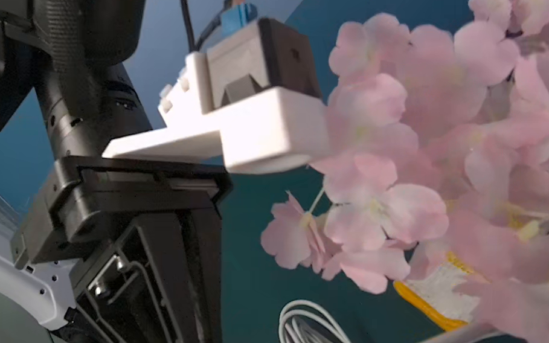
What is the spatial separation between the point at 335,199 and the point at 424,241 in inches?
1.43

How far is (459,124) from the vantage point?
0.591 feet

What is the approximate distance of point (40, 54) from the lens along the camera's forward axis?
20.8 centimetres

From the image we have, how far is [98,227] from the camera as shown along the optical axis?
155mm

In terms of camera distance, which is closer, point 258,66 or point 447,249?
point 258,66

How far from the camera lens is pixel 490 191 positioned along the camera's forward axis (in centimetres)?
17.6

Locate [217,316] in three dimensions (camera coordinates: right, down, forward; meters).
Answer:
(-0.027, 0.059, 0.183)

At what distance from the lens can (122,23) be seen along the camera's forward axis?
18.8cm

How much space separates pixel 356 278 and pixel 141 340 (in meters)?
0.097

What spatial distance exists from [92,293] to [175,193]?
59 millimetres

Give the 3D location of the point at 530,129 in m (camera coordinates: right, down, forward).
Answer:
(0.090, -0.015, 0.178)

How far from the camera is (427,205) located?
6.52 inches

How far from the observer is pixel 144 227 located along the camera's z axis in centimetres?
16.3

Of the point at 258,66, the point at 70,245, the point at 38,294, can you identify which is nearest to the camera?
the point at 258,66

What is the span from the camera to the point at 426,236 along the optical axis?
0.555 feet

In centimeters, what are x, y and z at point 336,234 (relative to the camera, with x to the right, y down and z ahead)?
(2.2, 2.3, 17.7)

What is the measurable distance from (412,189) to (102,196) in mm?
117

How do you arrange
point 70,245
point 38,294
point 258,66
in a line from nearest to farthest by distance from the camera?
point 258,66 → point 70,245 → point 38,294

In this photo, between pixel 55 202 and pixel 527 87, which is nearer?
pixel 55 202

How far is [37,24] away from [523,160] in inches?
8.56

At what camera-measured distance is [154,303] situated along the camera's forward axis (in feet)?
0.537

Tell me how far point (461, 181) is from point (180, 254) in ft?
0.367
